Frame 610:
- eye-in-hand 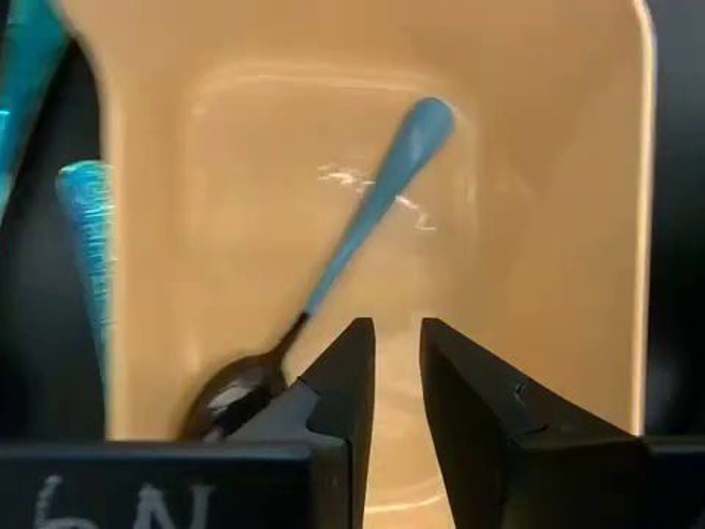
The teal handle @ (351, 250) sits 192mm from the camera.
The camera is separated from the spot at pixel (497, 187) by 192mm.
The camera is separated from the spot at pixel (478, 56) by 171mm.
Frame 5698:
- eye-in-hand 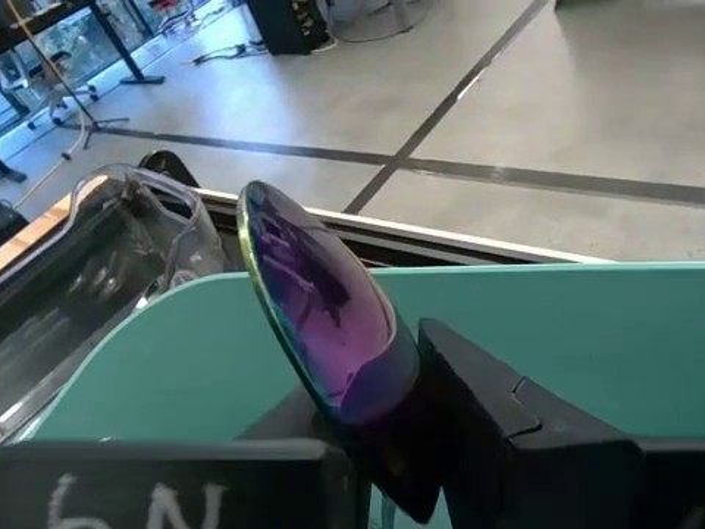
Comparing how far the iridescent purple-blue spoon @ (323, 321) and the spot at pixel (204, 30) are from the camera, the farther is the spot at pixel (204, 30).
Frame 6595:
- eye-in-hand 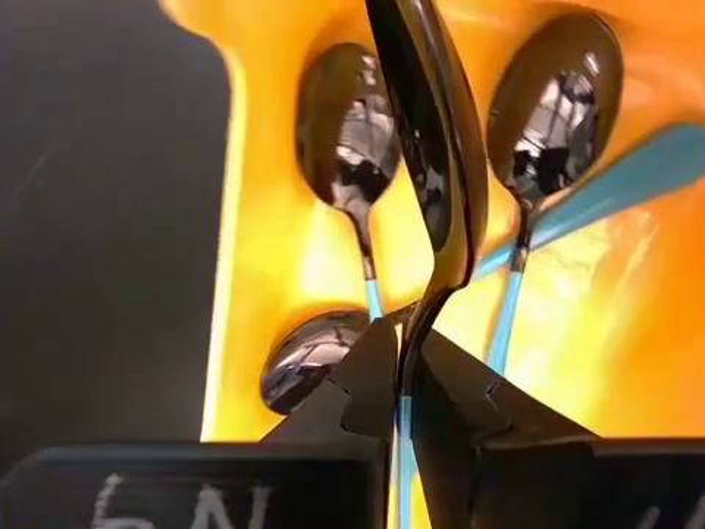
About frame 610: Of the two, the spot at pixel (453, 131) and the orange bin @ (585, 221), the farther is the spot at pixel (453, 131).
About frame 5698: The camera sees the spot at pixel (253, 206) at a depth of 78mm.
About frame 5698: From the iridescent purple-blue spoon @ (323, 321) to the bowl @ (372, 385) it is 12mm.
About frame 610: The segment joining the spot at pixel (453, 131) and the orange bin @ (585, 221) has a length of 68mm.
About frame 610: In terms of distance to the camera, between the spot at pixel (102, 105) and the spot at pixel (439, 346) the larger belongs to the spot at pixel (102, 105).
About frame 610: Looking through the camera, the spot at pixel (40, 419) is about 181mm away.
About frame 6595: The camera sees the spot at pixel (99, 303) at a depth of 231mm.
